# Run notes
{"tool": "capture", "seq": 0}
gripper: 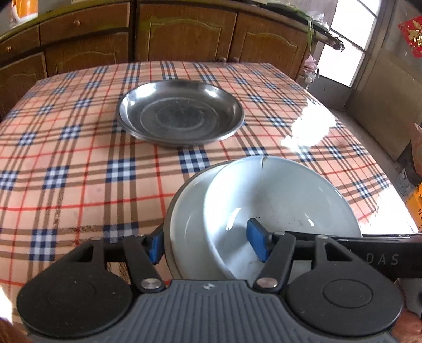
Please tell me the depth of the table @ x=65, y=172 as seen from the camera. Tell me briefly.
22.1cm from the camera.
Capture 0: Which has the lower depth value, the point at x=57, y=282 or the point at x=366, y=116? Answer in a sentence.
The point at x=57, y=282 is the nearer one.
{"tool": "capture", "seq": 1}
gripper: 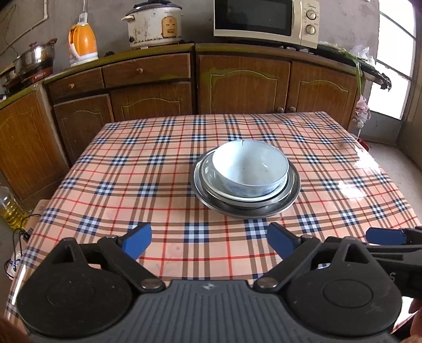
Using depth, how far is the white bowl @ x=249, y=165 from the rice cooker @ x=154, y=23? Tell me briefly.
About 80.9cm apart.
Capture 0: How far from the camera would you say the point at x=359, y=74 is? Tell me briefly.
About 152.5cm from the camera.
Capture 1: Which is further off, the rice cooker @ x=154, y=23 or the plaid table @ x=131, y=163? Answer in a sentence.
It's the rice cooker.
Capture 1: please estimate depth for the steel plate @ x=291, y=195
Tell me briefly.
33.5cm.
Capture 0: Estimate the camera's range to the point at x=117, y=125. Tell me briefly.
29.9cm or so.
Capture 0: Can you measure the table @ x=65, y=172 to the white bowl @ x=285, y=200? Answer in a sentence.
The distance is about 27.7cm.
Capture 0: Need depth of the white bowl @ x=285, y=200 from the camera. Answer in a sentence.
It's 17.4cm away.
